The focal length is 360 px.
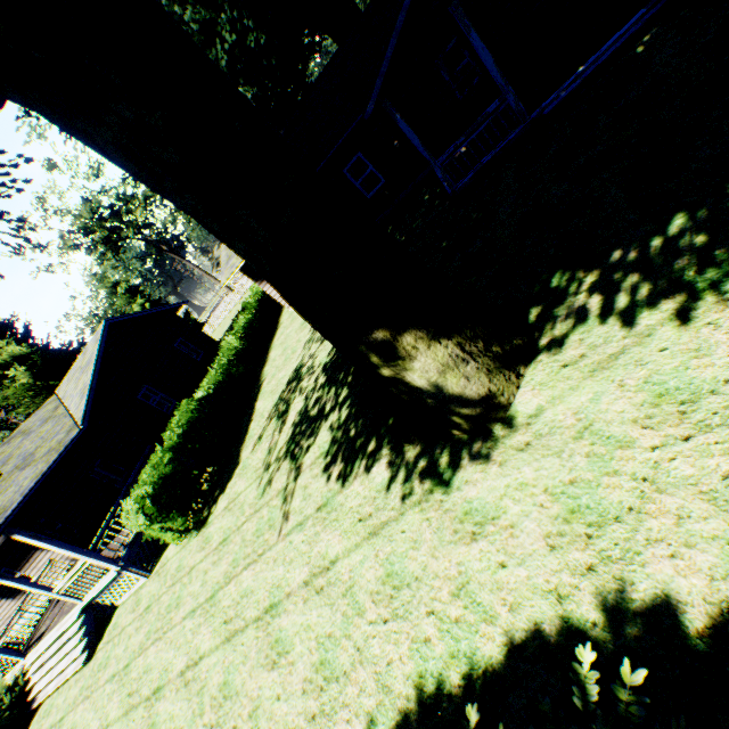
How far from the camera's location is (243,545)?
8.74 meters

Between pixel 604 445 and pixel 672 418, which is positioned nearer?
pixel 672 418

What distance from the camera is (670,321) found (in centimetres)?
419

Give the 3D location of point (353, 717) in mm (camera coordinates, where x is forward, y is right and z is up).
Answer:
(4281, -127, -4141)

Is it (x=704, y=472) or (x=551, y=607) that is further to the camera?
(x=551, y=607)

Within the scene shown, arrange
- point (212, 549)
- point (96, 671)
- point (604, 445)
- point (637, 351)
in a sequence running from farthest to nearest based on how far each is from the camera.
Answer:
1. point (96, 671)
2. point (212, 549)
3. point (637, 351)
4. point (604, 445)

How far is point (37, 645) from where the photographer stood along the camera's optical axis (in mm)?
14477

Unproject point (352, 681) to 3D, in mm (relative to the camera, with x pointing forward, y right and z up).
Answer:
(4551, -149, -3961)

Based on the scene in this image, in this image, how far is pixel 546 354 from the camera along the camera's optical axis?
5.25 m

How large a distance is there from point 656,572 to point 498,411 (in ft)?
7.83

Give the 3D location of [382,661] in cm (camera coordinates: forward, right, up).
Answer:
(442, 21, -360)

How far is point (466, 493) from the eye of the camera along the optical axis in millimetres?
4895

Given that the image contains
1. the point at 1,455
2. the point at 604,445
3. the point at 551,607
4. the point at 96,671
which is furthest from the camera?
the point at 1,455

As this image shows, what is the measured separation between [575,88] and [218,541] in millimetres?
15404

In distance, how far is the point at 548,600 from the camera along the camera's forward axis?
138 inches

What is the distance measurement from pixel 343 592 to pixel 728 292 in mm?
6182

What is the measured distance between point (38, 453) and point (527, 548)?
1646cm

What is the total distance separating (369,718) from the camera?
4137 mm

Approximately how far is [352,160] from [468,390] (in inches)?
546

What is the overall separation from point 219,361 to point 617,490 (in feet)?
52.7

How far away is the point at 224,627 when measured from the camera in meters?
7.32

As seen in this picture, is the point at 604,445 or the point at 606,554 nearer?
the point at 606,554

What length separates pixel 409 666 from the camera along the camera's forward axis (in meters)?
4.13
